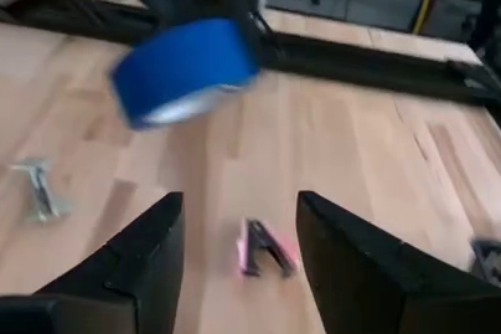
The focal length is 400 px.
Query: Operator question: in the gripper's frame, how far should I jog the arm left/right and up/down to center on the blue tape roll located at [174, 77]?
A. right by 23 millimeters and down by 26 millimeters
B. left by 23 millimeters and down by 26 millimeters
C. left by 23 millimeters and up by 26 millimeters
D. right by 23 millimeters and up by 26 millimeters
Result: C. left by 23 millimeters and up by 26 millimeters
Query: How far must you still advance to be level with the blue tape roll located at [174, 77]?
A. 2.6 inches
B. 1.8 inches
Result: B. 1.8 inches
